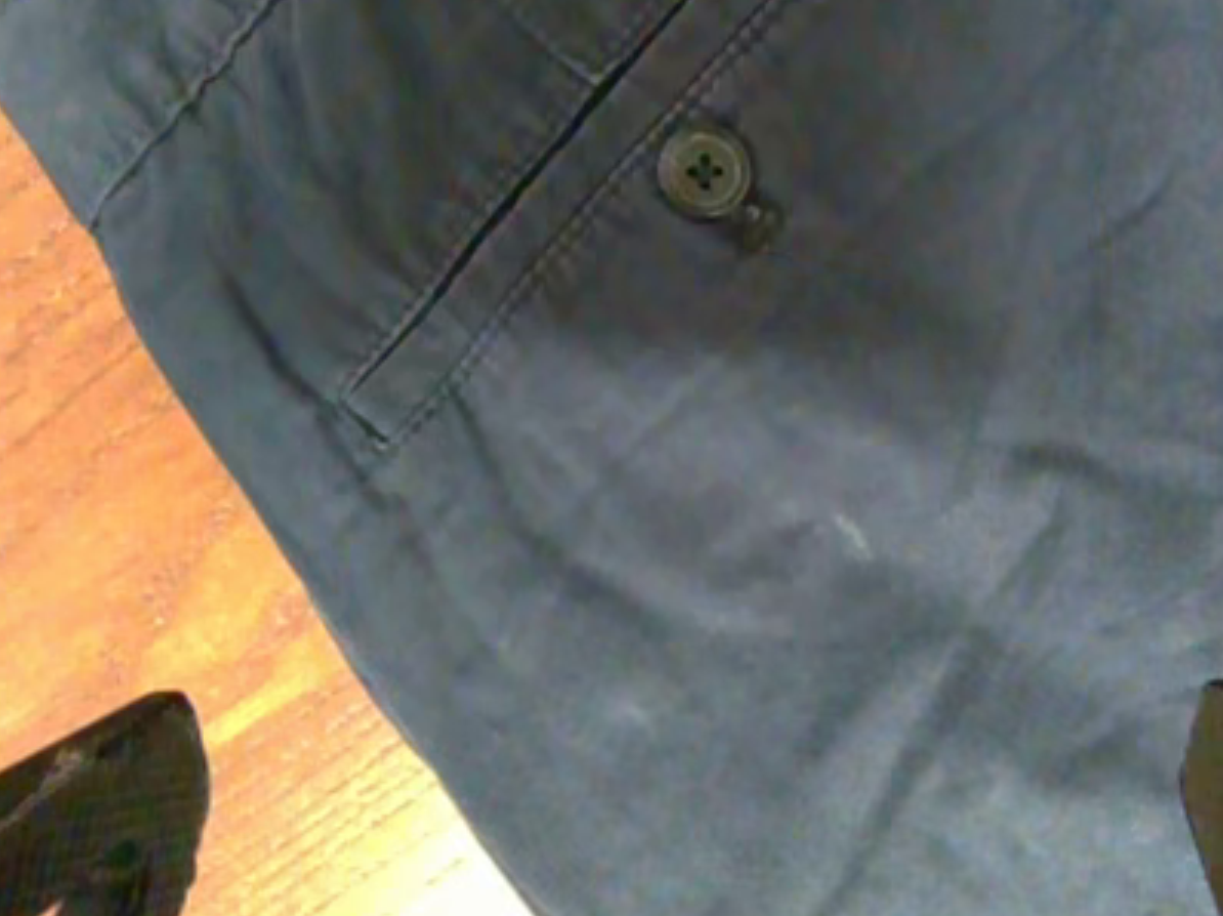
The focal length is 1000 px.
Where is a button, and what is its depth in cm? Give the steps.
Position in the image: (705, 176)
Edges: (659, 173), (751, 173)
Size in pixels = 751 - 659 = 92 px
Real size ~ 1.5 cm
Depth = focal length * real size / size in pixels = 1000 * 1.5 / 92 = 16.3 cm
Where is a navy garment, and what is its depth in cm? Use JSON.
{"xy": [794, 536], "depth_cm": 16.7}
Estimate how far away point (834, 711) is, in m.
0.166
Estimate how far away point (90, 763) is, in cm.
8.1
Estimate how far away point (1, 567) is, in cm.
19.2
